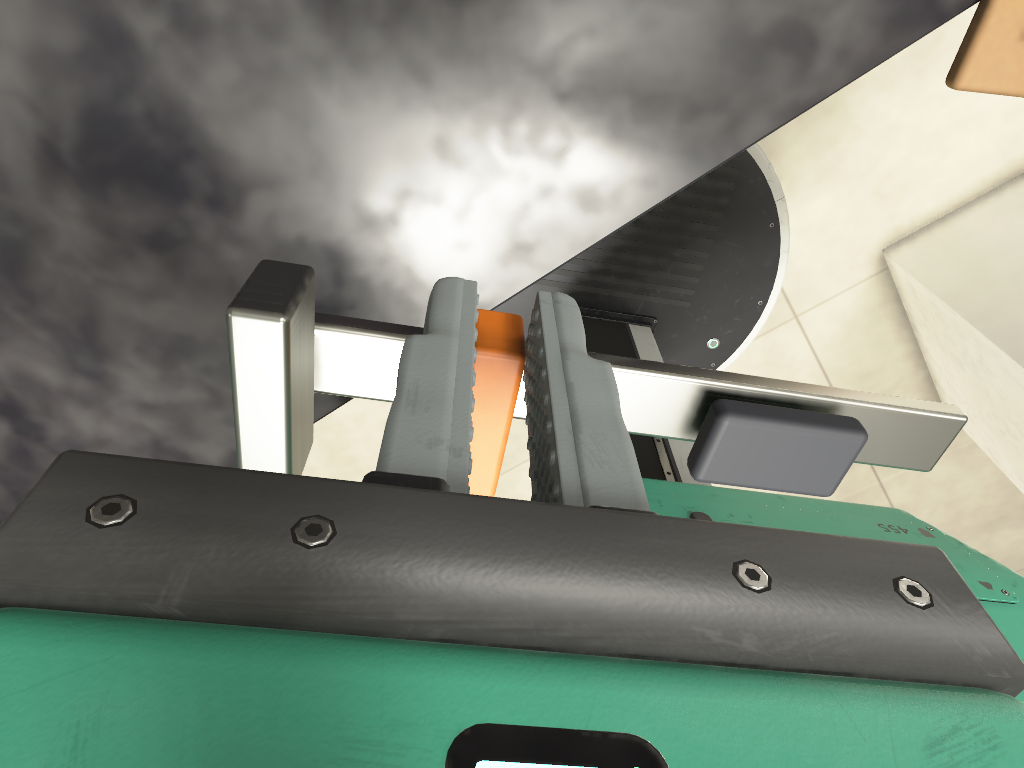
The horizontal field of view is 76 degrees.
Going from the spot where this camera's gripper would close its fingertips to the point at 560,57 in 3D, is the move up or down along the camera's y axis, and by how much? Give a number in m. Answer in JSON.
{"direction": "up", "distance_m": 0.138}

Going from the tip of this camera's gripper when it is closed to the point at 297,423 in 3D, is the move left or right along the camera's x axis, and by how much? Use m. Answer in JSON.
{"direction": "left", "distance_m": 0.053}

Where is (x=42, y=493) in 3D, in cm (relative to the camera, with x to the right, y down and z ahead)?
(-4.9, 1.2, 6.8)

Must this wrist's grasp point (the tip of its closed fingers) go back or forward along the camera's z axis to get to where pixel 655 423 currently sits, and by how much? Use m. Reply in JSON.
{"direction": "forward", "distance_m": 0.035}

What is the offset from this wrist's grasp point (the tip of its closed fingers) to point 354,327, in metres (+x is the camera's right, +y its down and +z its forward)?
(-0.041, 0.001, 0.015)

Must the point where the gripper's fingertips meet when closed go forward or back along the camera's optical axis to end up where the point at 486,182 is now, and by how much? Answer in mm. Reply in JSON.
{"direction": "forward", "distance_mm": 177}

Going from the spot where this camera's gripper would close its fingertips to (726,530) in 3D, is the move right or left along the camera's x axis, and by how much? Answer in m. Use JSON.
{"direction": "right", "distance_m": 0.030}

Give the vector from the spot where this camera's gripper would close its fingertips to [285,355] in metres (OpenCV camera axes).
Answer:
(-0.049, 0.010, -0.015)

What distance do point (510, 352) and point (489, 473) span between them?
3.9cm

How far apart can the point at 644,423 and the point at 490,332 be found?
63 mm

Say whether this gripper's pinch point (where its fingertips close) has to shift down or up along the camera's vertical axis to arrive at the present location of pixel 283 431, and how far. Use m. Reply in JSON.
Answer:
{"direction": "down", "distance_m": 0.028}

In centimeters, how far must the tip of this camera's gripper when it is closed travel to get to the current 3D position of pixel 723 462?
7.6

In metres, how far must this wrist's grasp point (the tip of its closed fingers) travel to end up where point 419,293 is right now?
0.222

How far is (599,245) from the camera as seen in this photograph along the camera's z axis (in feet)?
3.322

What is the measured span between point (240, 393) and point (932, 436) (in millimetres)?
203

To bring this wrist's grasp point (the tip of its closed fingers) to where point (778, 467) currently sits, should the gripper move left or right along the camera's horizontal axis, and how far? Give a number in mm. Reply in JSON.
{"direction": "right", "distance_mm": 79}

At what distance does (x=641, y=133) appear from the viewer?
12.94 inches

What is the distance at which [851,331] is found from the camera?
142.8 centimetres

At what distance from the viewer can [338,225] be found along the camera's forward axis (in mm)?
353

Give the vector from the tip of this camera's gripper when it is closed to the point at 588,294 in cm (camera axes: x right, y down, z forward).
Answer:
(12.7, -12.9, 89.7)
